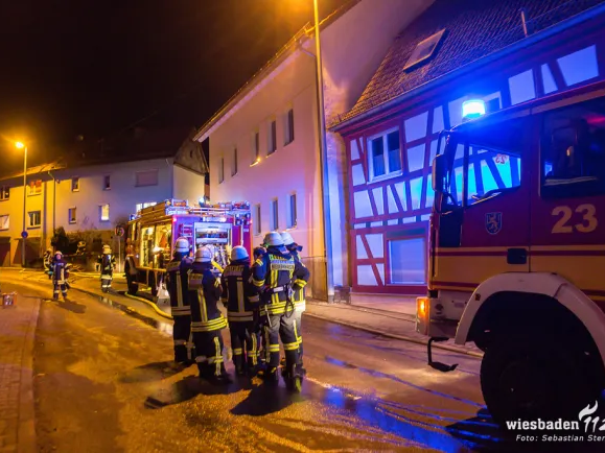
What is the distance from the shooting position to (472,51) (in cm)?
1187

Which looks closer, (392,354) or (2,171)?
(392,354)

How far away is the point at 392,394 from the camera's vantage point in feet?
17.6

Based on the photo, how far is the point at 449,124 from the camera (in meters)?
12.2

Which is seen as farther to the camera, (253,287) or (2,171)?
(2,171)

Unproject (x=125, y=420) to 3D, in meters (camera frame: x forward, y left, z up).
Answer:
(4.74, 1.75, -1.92)

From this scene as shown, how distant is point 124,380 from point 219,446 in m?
2.63

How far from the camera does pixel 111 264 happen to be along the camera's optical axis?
16791 mm

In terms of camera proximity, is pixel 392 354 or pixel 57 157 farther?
pixel 57 157

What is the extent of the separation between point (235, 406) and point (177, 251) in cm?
293

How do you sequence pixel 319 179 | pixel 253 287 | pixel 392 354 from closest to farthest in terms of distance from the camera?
pixel 253 287 → pixel 392 354 → pixel 319 179

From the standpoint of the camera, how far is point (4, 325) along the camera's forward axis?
32.9 feet

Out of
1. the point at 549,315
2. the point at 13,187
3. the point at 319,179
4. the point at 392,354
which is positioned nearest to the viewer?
the point at 549,315

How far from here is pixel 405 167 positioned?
13.4 metres

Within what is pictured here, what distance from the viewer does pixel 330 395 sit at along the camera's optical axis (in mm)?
5381

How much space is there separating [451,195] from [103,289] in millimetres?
15354

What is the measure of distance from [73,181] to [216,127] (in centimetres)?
1679

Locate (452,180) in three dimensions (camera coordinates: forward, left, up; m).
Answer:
(4.64, -1.45, 0.45)

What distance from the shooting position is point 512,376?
13.0 feet

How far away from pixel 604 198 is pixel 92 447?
15.1 feet

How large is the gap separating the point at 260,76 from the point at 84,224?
74.1ft

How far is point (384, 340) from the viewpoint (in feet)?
28.1

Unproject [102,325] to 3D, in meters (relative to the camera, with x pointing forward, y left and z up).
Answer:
(10.41, 4.34, -2.15)
